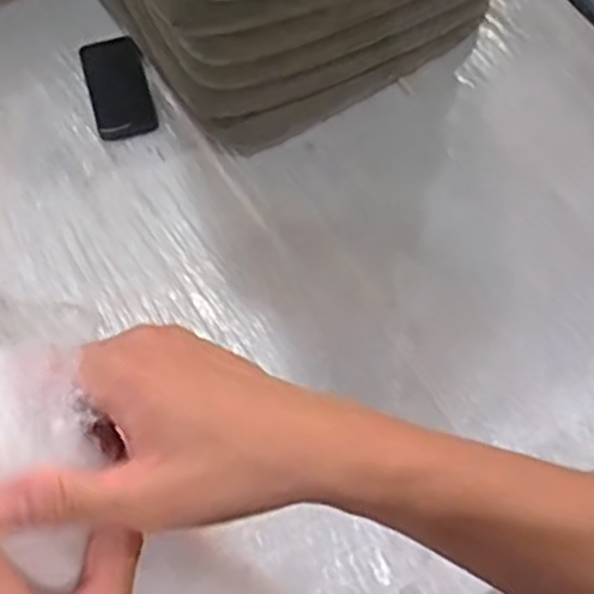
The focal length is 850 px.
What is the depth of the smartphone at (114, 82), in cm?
116.4
